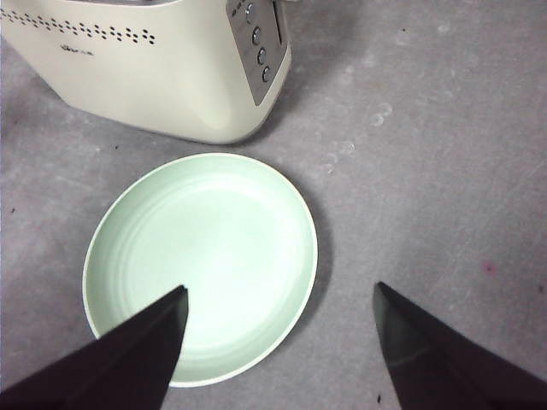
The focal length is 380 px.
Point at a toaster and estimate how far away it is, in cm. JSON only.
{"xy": [185, 68], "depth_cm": 28.8}
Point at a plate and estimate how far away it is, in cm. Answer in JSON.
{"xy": [215, 224], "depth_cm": 35.9}
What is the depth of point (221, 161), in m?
0.36
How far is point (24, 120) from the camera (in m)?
0.46
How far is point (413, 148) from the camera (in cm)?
36.6
